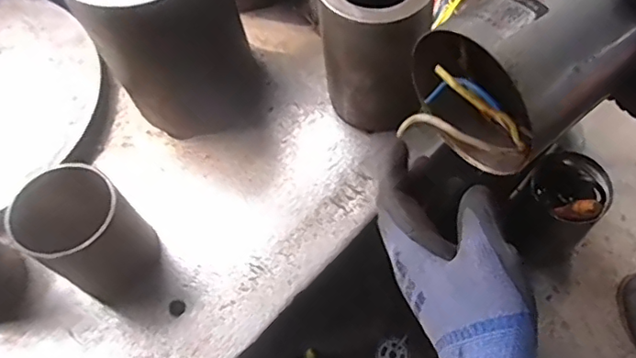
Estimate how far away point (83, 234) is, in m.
0.370
